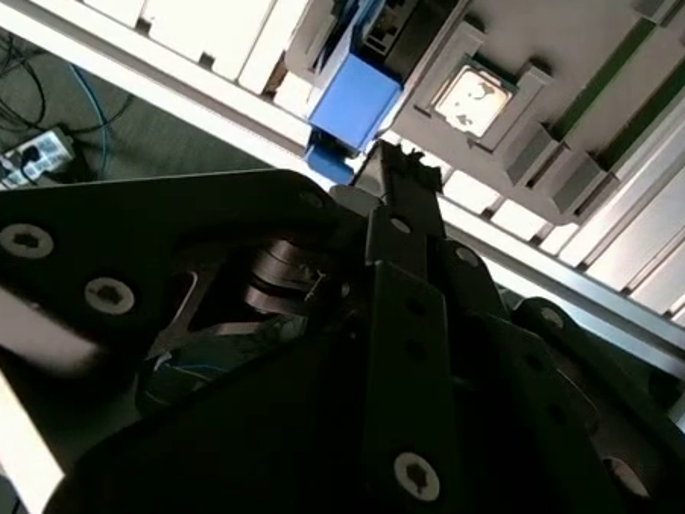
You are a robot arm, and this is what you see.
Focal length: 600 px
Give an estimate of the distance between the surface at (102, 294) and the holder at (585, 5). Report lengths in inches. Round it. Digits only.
13
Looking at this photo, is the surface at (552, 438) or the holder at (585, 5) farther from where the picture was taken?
holder at (585, 5)
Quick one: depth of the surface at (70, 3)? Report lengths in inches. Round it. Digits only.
13
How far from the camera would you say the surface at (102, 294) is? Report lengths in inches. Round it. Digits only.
3
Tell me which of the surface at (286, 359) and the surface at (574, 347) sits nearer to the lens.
surface at (286, 359)
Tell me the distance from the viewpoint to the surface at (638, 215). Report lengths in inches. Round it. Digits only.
15
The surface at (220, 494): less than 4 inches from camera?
Yes.
